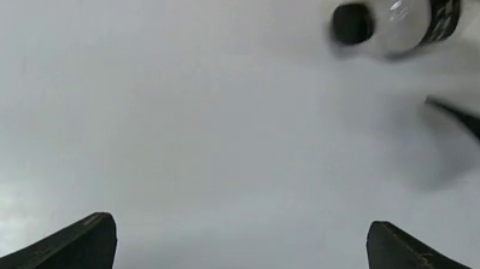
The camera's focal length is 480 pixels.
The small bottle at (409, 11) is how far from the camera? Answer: roughly 35.8 centimeters
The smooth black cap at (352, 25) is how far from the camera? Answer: roughly 35.6 centimeters
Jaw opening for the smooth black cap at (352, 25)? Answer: roughly 3.3 centimeters
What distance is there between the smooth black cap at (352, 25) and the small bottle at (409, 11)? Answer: roughly 4.5 centimeters
